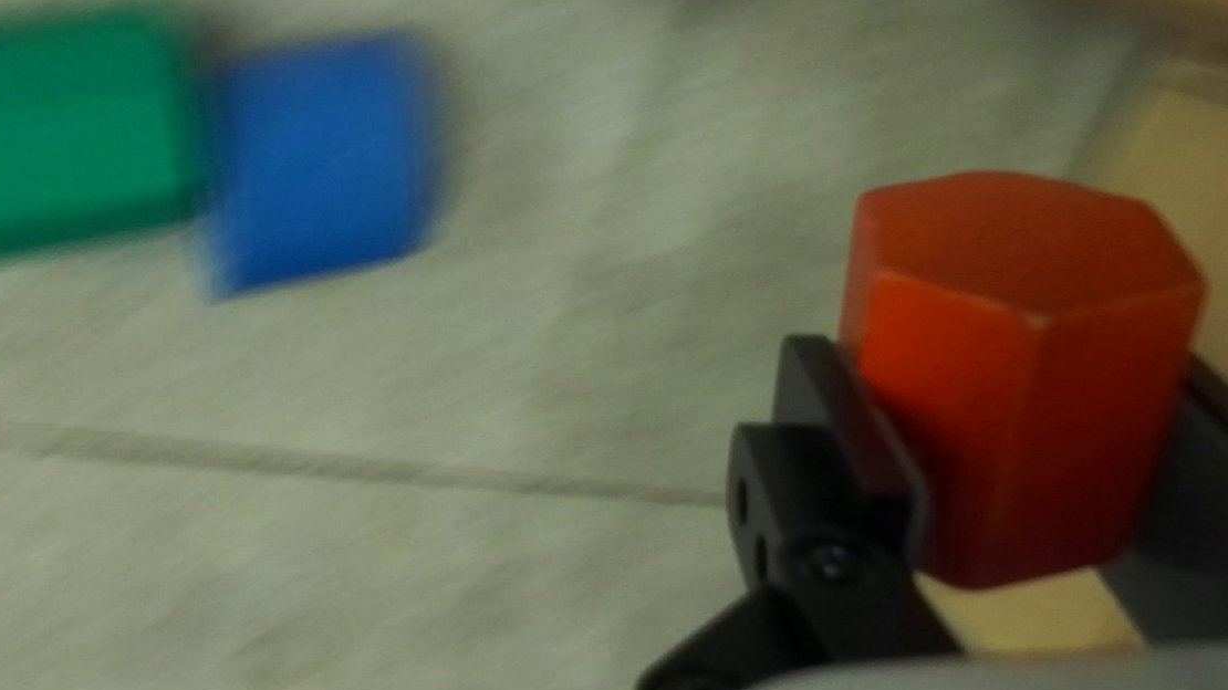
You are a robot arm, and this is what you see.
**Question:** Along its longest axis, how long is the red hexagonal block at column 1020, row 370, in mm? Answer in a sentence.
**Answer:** The real-world length of the red hexagonal block at column 1020, row 370 comes to approximately 52 millimeters.

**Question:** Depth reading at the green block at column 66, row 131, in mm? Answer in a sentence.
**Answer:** Looking through the camera, the green block at column 66, row 131 is about 189 millimeters away.

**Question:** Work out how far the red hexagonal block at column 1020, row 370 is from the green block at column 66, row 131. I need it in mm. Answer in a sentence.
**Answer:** The Euclidean distance from the red hexagonal block at column 1020, row 370 to the green block at column 66, row 131 measures 144 millimeters.

